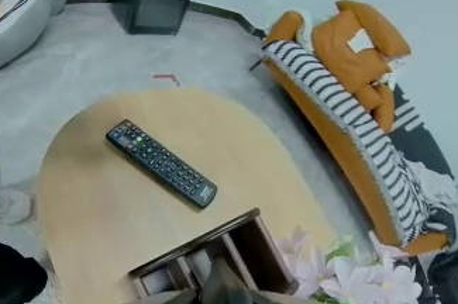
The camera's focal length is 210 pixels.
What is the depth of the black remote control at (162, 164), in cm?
33.1
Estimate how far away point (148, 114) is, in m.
0.375
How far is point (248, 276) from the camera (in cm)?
20.3
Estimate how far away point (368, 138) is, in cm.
106.6
